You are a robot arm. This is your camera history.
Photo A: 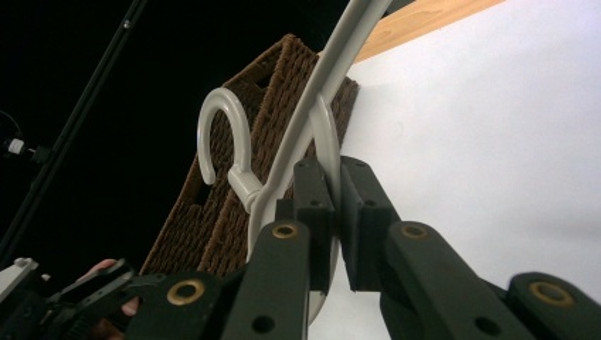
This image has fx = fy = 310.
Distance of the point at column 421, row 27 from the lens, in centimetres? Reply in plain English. Roughly 37.6 cm.
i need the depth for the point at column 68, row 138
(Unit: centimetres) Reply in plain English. Looks like 107.4 cm.
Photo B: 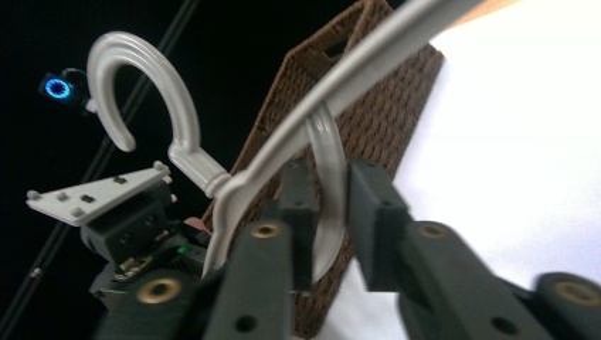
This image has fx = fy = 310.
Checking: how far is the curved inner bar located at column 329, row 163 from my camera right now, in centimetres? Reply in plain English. 9.4 cm.
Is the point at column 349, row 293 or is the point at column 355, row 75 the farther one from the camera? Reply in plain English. The point at column 349, row 293 sits farther back.
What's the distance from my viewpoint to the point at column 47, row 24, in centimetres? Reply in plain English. About 104.0 cm from the camera.
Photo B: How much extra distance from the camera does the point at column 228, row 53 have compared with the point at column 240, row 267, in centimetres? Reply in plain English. Looks like 112.9 cm.
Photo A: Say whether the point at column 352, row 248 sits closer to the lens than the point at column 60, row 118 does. yes
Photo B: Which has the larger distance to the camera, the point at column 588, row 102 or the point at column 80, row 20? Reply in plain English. The point at column 80, row 20.
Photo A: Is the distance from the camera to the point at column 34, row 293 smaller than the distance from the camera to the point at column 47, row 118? yes
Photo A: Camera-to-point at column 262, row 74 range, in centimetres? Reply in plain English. 47.9 cm or so.
